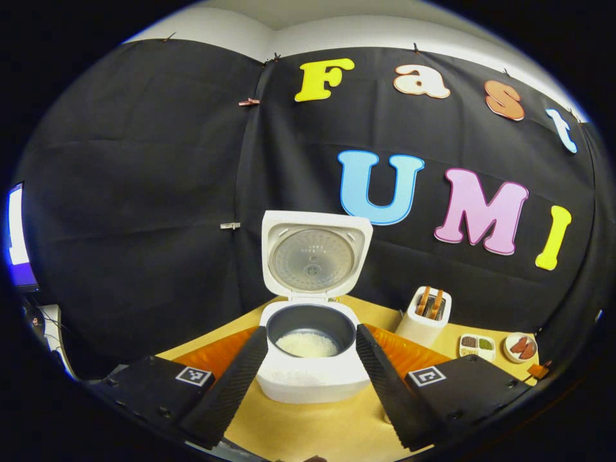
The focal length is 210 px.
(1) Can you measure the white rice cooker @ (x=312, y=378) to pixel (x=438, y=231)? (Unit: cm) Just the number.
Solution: 66.0
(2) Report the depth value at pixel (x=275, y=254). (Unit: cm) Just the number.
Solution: 44.6
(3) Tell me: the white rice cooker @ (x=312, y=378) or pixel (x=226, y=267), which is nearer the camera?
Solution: white rice cooker @ (x=312, y=378)
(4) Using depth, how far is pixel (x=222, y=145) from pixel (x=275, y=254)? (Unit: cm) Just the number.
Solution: 71.6
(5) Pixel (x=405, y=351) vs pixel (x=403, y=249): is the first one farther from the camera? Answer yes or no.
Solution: No
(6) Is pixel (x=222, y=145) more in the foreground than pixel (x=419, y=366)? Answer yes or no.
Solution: No
